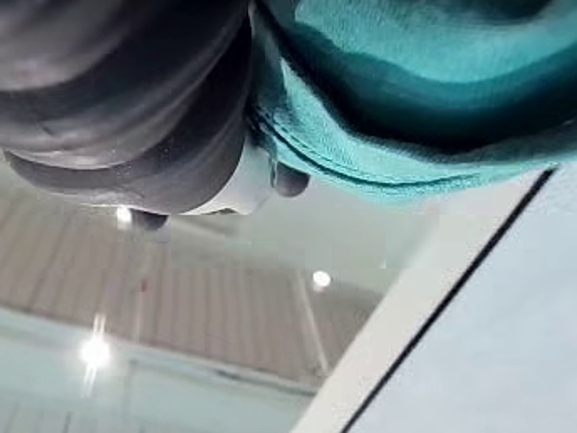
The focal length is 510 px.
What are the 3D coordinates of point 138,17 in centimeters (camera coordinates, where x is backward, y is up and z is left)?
(-5.3, 2.1, 1.6)

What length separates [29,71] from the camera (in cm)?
5.1

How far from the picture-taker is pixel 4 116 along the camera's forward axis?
0.060 m

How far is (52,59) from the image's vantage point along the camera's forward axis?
5.0 cm

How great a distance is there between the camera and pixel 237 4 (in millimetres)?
65

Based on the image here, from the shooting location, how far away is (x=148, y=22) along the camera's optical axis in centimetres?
5.5

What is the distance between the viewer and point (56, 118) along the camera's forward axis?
0.059 metres

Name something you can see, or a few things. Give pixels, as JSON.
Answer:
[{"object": "cloth", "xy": [477, 41]}]

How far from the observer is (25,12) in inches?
1.77

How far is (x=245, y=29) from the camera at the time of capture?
0.076m
